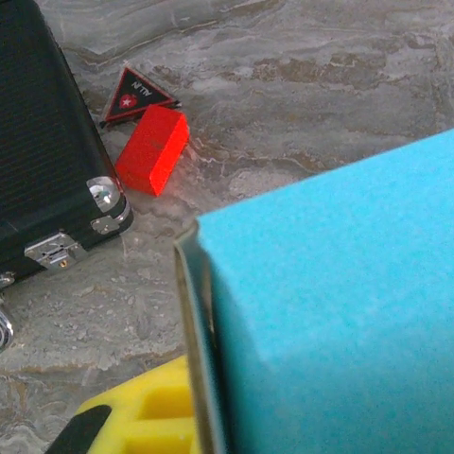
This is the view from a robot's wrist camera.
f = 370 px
will need to grip the red block at 146,163, how wide is it
Answer:
Approximately 3.7 centimetres.
Let me check the distance from the red block at 146,163 to the black case at 18,169.
Answer:
Approximately 8.0 centimetres.
What's the overall length of the red block at 146,163?
Answer:
Approximately 6.6 centimetres.
Which is more close to camera, the red block at 146,163 or the paper box at 360,290?
Answer:
The paper box.
please estimate depth for the black triangular badge at 137,94
Answer:
Approximately 31.4 centimetres.
